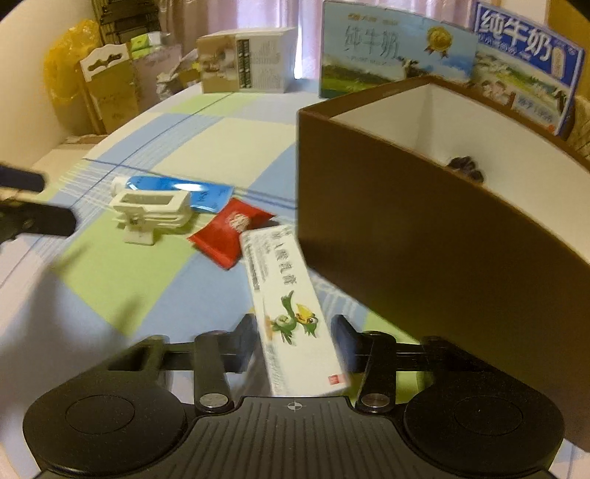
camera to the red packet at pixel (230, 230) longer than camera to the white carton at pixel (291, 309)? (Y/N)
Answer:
Y.
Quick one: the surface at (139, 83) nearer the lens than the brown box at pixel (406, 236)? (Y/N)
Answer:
N.
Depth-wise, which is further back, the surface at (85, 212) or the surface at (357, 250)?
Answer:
The surface at (85, 212).
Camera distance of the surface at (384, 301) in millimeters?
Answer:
169 mm.
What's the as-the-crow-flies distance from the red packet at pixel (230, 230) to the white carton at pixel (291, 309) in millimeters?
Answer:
101 mm.
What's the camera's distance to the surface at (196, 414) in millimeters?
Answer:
55 mm.
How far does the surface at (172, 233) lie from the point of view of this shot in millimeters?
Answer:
235 mm.
